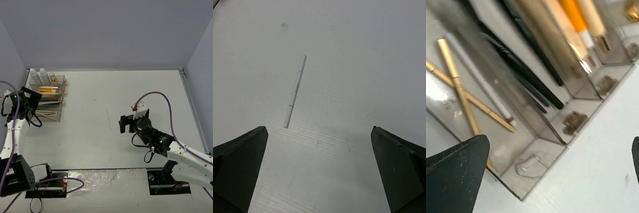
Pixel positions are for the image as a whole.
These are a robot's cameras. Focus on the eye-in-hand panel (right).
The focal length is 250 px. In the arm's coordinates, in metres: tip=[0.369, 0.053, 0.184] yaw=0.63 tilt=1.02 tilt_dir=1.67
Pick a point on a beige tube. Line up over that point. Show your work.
Beige tube: at (541, 22)
Spot straight below the gripper: (471, 121)
Error right in the picture ~ 0.081 m
Error up in the picture ~ 0.120 m
Picture right, in the arm's axes = (cos(yaw), sin(yaw)) = (cos(0.63), sin(0.63)) = (0.808, 0.589)
Picture up, in the arm's axes = (-sin(yaw), cos(yaw)) = (-0.589, 0.808)
Move = error right * picture right + error up * picture up = 0.081 * (0.808, 0.589) + 0.120 * (-0.589, 0.808) = (-0.005, 0.145) m
Goal = tip + move = (0.369, 0.053) + (-0.005, 0.145) = (0.364, 0.198) m
Distance to move = sqrt((-0.005)**2 + 0.145**2) = 0.145 m
Lined up already (within 0.02 m)? 0.145 >= 0.02, so no
